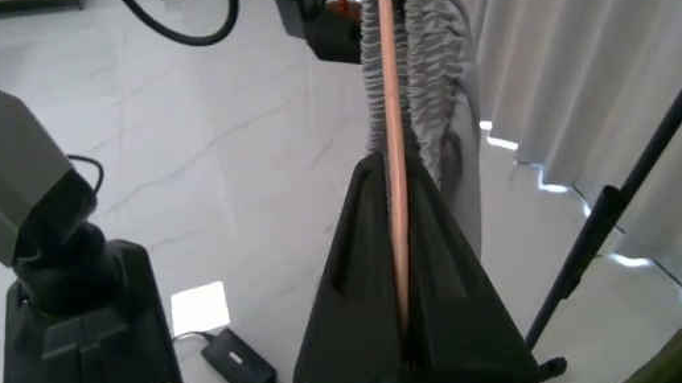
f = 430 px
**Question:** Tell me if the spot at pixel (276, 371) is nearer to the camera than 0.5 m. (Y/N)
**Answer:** N

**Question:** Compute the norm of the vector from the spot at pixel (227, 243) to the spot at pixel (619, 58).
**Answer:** 1.42 m

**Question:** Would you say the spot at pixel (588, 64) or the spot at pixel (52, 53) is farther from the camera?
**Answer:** the spot at pixel (52, 53)

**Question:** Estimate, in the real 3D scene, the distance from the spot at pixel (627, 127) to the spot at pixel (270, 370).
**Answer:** 1.32 m

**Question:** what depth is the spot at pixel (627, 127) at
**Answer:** 1.34 m

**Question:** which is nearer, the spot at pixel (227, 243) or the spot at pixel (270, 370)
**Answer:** the spot at pixel (270, 370)

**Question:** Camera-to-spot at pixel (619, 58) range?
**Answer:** 1.29 m

